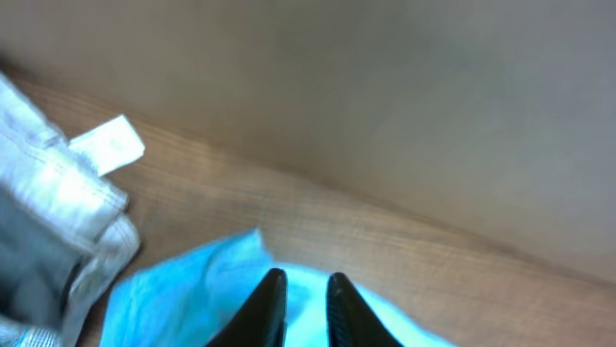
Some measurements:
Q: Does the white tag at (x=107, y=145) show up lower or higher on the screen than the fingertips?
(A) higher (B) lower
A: A
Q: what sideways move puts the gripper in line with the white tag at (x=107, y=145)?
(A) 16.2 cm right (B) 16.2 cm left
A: B
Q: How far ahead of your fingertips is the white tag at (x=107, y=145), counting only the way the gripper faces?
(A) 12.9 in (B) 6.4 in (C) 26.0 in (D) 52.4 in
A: B
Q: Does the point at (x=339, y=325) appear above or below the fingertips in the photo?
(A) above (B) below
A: B
